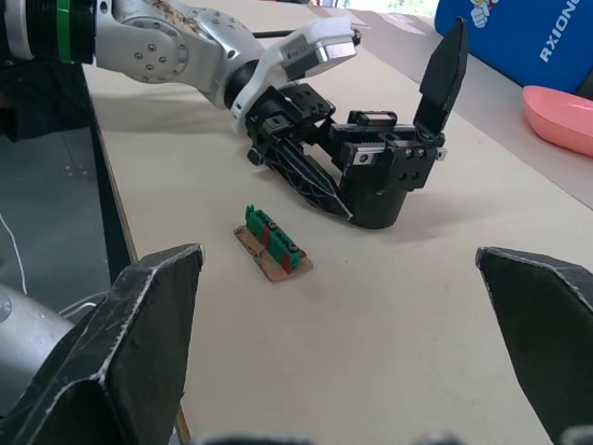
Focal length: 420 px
measured depth of pixel (577, 349) = 6.8 cm
pixel (39, 350) range from camera = 38.2 cm
camera depth of pixel (586, 87) = 56.7 cm
